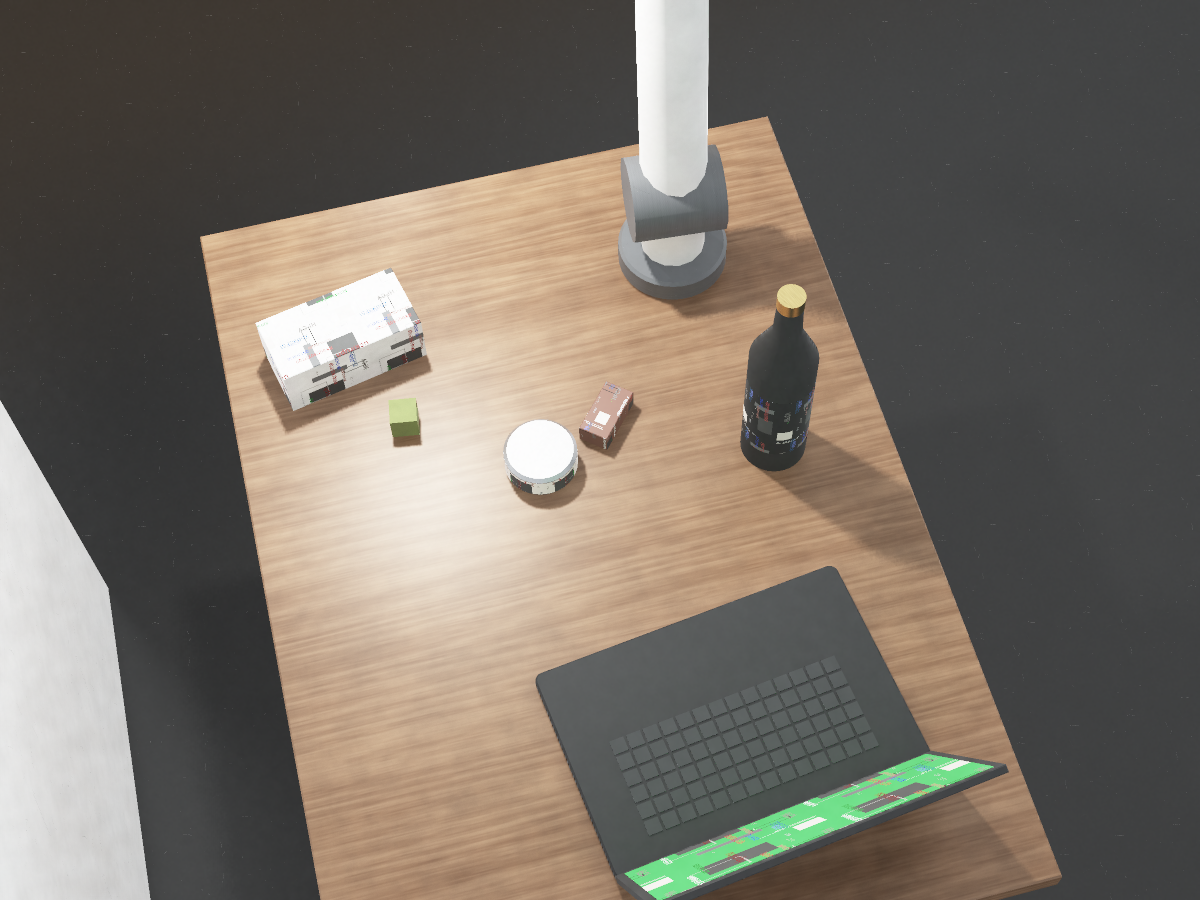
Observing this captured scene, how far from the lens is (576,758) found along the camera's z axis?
6.408 ft

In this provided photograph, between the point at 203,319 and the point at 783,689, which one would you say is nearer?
the point at 783,689

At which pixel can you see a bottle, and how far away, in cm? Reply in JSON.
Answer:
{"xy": [780, 387], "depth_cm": 197.5}

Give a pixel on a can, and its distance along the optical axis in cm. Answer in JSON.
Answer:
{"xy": [540, 456], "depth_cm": 210.9}

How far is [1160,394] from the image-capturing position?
3187mm

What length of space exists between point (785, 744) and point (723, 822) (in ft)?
0.357

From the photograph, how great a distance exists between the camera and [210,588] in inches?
119.46

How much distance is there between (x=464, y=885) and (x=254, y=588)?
1.231 metres

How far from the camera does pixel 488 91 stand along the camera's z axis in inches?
139.70

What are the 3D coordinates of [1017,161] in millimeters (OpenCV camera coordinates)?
(778, -537, 3443)

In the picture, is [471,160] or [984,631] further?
[471,160]

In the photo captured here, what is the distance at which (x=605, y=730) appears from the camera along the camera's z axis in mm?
1968

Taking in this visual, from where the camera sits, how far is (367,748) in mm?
1975

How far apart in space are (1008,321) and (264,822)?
153.4 centimetres

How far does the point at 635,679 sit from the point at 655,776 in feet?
0.366

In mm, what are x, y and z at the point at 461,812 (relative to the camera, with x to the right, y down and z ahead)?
(-145, 380, 1938)

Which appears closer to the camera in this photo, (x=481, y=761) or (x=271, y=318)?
(x=481, y=761)

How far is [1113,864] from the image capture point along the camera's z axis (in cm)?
278.1

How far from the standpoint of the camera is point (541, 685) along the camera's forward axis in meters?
1.995
